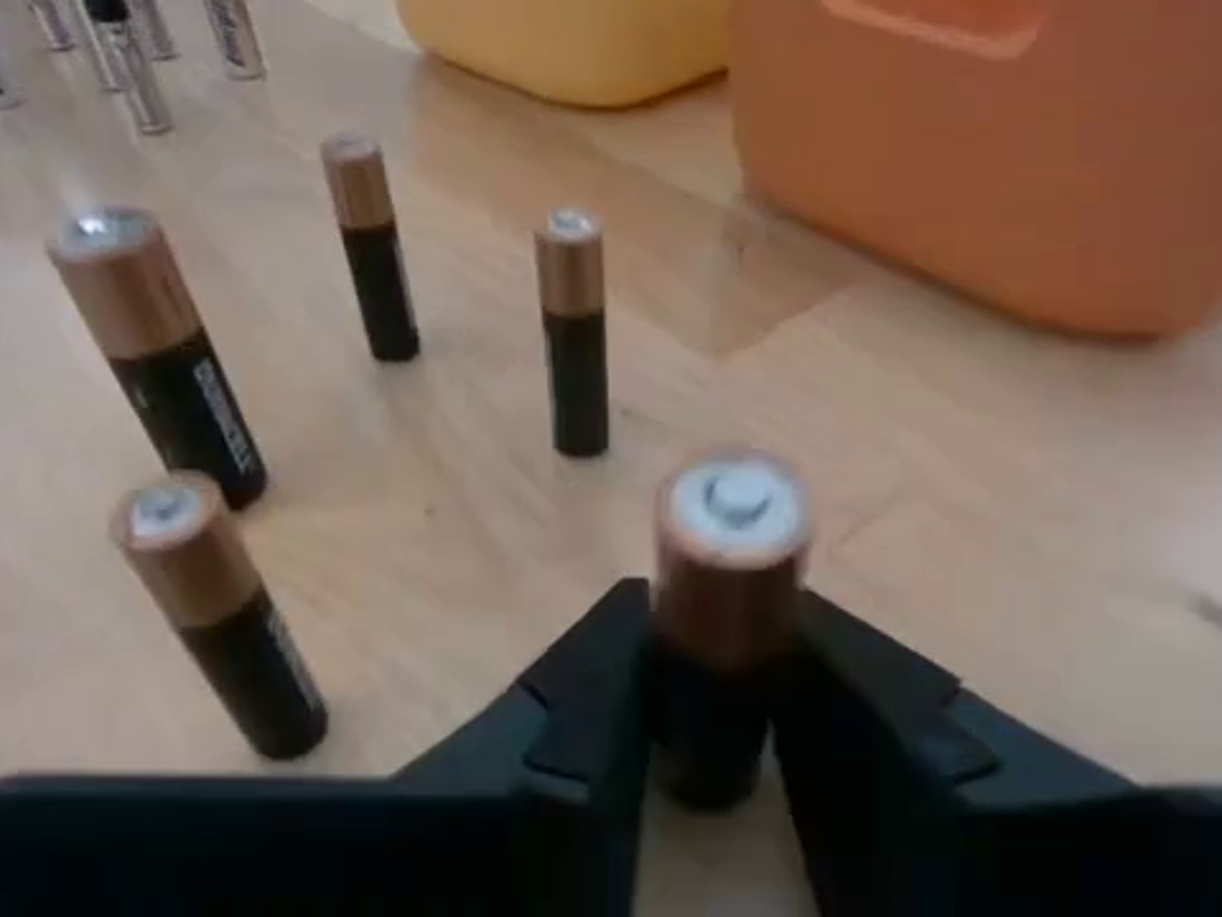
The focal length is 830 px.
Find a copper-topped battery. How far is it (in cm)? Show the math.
Pixel: (110, 250)
Opposite edges: (76, 304), (172, 256)
Size in the image = sqrt((172 - 76)^2 + (304 - 256)^2) = 107 px
Physical size: about 1.4 cm
Distance = focal length * physical size / size in the image = 830 * 1.4 / 107 = 10.9 cm
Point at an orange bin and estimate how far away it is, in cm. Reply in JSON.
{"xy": [1078, 151], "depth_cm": 13.8}
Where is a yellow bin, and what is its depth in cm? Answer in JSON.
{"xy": [586, 52], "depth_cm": 23.9}
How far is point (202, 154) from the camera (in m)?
0.241
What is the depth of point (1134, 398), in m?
0.154
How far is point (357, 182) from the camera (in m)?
0.141
